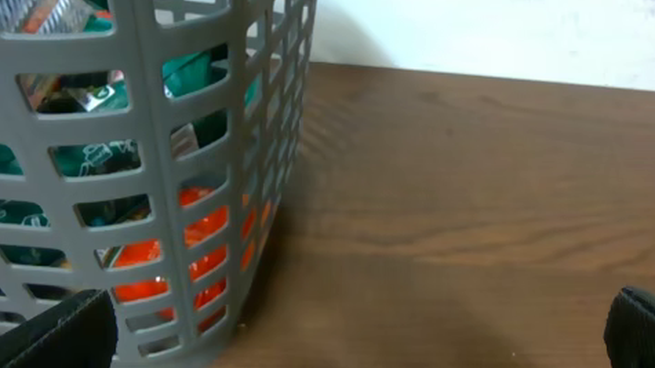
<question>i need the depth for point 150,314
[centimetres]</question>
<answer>Its depth is about 20.3 cm.</answer>
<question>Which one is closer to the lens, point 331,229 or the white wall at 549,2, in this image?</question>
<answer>Point 331,229 is in front.</answer>
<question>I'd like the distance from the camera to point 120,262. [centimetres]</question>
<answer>Approximately 17.9 cm.</answer>
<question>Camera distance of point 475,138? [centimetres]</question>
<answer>Approximately 47.1 cm.</answer>
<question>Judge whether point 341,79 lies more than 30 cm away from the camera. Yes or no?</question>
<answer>Yes</answer>
